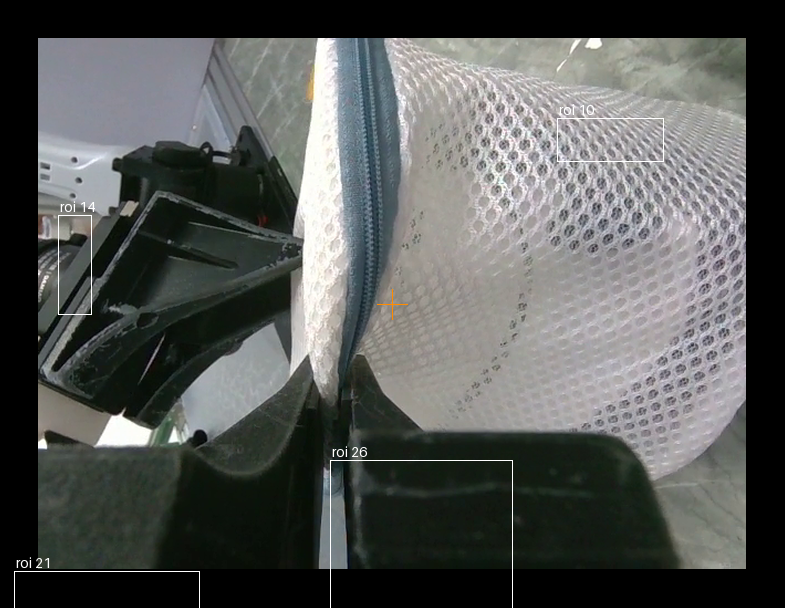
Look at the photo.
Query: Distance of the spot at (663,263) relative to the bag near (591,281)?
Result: Looks like 20 mm.
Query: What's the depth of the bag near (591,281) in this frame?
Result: Looks like 143 mm.
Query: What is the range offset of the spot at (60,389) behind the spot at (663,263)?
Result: Something like 52 mm.
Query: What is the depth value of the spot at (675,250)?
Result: Roughly 140 mm.
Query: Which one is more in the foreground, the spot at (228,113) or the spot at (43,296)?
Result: It looks like the spot at (43,296) is nearer.
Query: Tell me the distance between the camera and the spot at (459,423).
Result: Somewhere near 170 mm.
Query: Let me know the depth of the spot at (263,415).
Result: That's 90 mm.
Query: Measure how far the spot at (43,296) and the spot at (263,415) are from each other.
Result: About 198 mm apart.
